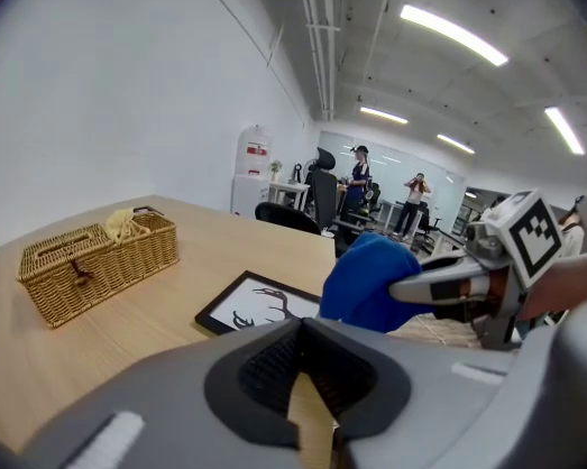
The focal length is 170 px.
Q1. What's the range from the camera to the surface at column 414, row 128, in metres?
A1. 3.50 m

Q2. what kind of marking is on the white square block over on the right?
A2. a black and white square code

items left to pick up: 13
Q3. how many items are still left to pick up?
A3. there are 13 items left to pick up.

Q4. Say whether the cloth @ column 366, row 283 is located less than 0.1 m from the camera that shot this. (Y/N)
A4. N

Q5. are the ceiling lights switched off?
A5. no, the ceiling lights are on.

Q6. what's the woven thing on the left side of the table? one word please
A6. basket

